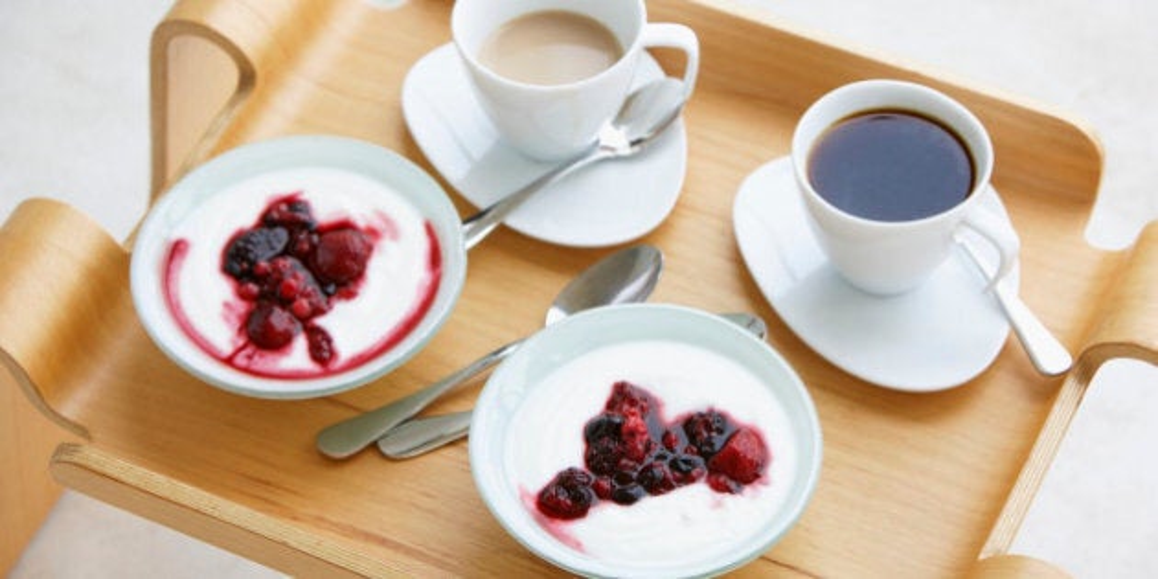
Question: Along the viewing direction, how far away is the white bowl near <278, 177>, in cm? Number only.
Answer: 95.8

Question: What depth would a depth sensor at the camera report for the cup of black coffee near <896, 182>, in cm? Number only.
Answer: 93.0

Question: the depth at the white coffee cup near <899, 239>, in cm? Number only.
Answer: 90.5

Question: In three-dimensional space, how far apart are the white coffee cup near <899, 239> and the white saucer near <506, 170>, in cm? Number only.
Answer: 16.8

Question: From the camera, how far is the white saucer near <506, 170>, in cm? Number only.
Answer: 98.4

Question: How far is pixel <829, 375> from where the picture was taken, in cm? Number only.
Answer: 92.9

